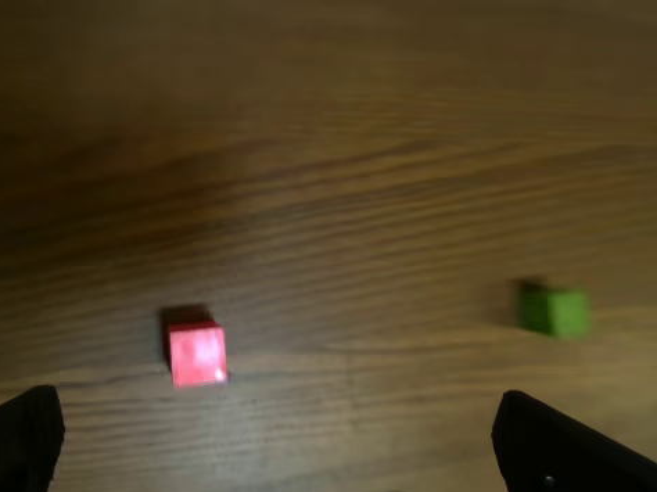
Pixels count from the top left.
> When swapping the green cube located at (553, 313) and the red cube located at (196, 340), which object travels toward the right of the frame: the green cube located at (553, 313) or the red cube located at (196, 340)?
The red cube
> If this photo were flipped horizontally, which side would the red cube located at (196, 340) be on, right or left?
Right
